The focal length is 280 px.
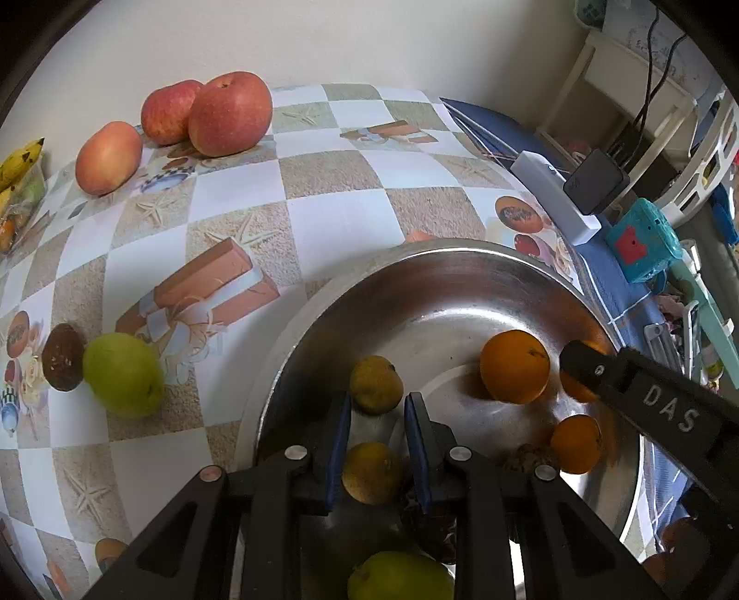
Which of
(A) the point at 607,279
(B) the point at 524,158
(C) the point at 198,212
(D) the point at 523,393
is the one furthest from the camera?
(B) the point at 524,158

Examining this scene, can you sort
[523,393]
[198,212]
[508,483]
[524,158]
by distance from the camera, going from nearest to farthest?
[508,483]
[523,393]
[198,212]
[524,158]

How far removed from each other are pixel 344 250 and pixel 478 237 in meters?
0.096

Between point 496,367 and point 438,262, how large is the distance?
0.197ft

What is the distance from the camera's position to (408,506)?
9.7 centimetres

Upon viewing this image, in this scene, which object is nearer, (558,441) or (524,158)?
(558,441)

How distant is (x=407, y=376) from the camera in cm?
14.1

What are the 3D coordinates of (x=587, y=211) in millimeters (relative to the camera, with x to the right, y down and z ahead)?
(209, -111, 204)

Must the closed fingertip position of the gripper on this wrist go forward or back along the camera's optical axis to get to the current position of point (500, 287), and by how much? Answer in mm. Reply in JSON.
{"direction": "forward", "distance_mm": 27}

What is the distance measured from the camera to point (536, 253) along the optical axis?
0.636 feet

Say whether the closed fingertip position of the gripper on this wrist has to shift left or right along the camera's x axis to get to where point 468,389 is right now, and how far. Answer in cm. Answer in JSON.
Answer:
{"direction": "right", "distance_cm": 5.1}

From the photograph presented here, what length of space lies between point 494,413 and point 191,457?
6.27 inches

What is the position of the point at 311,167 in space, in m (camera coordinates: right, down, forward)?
(-0.047, -0.117, 0.185)

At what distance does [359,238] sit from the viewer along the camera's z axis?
6.43 inches

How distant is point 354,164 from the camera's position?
19.1cm

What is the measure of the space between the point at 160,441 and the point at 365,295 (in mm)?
127

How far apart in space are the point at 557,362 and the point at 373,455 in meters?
0.138

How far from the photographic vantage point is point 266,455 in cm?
9.0

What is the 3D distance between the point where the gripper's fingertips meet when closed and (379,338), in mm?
30

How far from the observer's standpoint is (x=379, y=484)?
0.324 feet

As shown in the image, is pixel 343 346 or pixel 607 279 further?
pixel 607 279

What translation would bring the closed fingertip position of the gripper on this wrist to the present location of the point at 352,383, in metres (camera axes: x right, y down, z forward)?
(-0.010, -0.009, -0.007)

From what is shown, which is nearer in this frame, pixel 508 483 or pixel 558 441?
pixel 508 483

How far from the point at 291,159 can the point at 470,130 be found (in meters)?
0.242

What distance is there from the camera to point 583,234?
21.6cm

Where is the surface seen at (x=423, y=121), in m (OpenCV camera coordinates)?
(0.057, -0.238, 0.267)

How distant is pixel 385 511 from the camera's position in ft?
0.365
